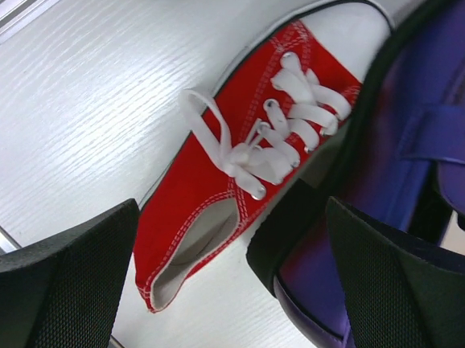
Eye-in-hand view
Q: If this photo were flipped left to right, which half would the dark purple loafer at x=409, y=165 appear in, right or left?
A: left
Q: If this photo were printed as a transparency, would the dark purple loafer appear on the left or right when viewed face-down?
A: left
